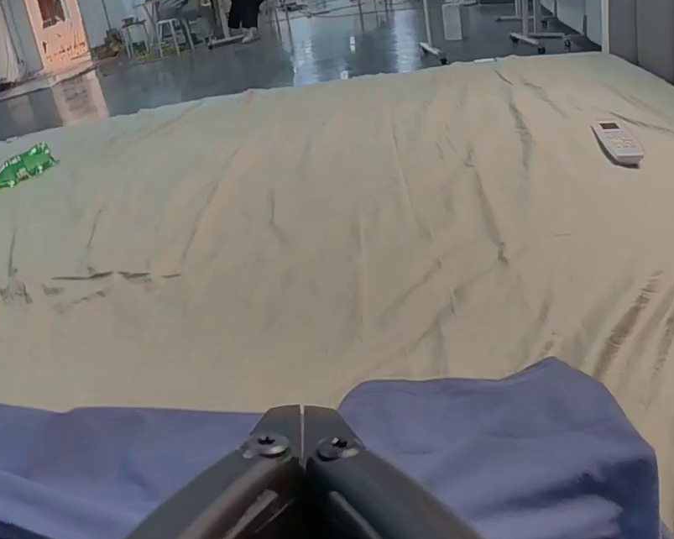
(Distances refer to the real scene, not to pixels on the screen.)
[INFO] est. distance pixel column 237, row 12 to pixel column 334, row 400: 569 centimeters
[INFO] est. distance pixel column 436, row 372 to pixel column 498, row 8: 554 centimeters
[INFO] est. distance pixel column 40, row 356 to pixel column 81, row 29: 782 centimeters
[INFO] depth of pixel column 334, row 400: 35 centimeters
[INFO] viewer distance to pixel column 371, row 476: 8 centimeters
